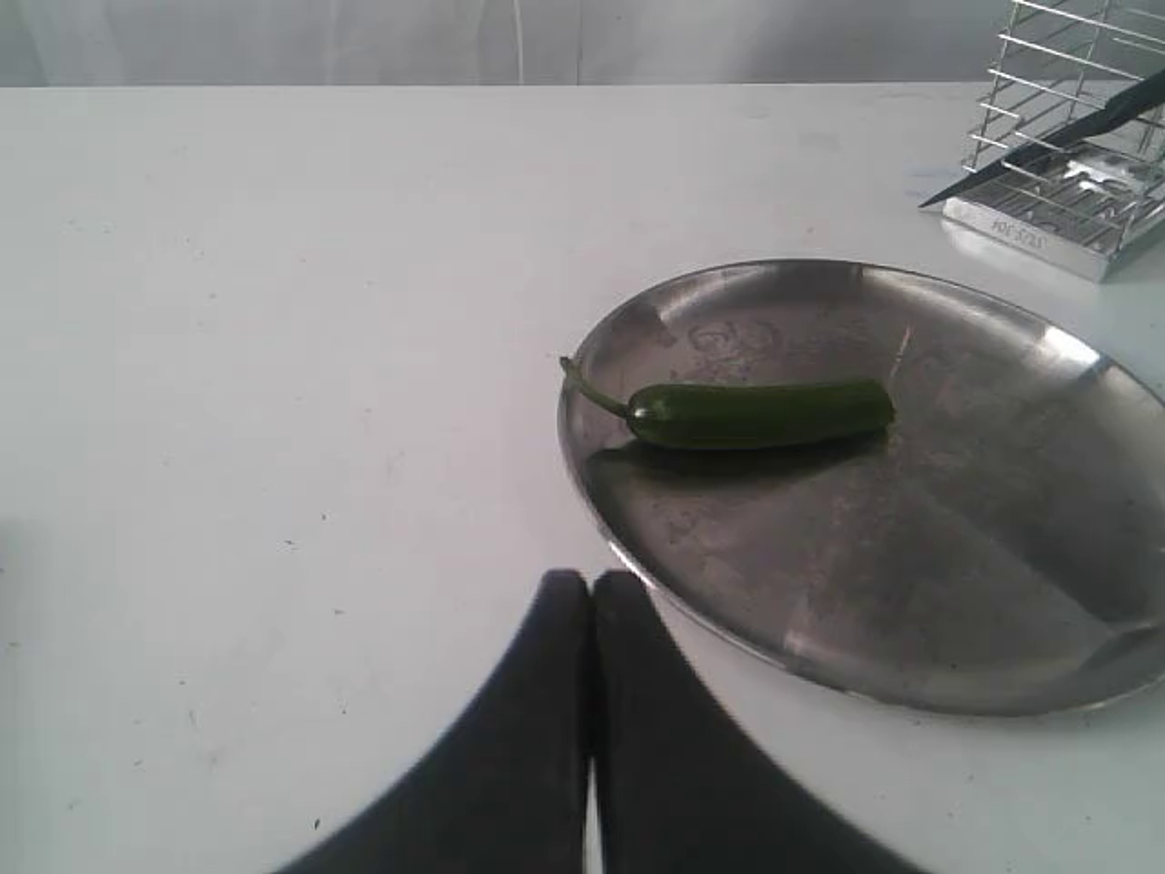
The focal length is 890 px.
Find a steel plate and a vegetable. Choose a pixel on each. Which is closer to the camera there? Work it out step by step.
Steel plate: pixel (947, 603), depth ≈ 31.1 cm
Vegetable: pixel (763, 412), depth ≈ 35.8 cm
Depths: 31.1 < 35.8
Closer to the camera: steel plate
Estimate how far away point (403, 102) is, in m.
0.676
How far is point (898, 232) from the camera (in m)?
0.530
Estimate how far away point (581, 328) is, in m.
0.432
